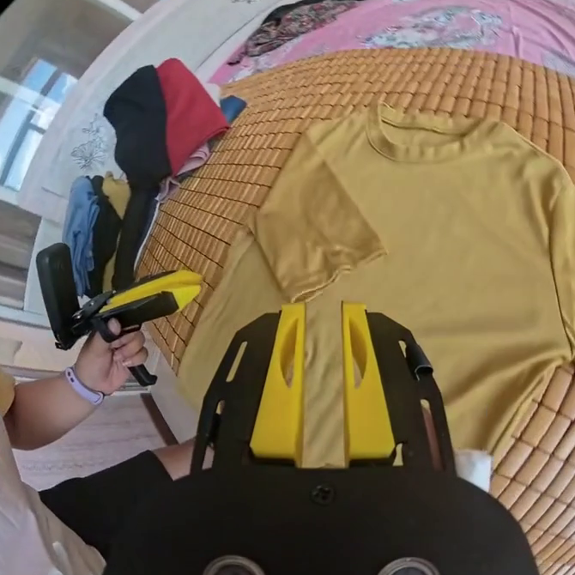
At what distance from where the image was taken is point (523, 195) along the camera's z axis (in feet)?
0.523

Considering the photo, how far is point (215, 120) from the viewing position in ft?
1.580

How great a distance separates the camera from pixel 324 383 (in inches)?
9.27

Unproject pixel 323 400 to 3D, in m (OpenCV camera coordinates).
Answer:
(0.036, 0.117, 0.230)

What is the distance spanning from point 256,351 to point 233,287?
276 millimetres

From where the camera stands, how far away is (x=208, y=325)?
1.213ft

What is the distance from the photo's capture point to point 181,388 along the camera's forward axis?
387 mm

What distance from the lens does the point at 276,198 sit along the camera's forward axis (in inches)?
13.84

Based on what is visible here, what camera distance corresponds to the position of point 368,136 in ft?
0.953

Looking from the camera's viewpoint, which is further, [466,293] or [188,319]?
[188,319]

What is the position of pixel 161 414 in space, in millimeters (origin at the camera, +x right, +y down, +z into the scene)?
(-832, 780, 1310)

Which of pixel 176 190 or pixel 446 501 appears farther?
pixel 176 190

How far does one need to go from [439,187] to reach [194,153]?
1.699 ft

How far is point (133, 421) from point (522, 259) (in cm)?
175.5

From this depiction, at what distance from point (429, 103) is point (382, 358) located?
1.223 feet

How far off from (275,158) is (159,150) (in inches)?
12.60

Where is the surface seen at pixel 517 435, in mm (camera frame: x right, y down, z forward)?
(192, 126, 116)

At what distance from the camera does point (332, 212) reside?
29.0 centimetres

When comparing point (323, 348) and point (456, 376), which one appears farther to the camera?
point (323, 348)

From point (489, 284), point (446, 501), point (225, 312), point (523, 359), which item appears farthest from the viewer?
point (225, 312)

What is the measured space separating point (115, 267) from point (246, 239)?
0.475 m

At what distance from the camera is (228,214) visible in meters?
0.411

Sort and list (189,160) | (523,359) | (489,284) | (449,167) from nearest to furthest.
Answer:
1. (523,359)
2. (489,284)
3. (449,167)
4. (189,160)
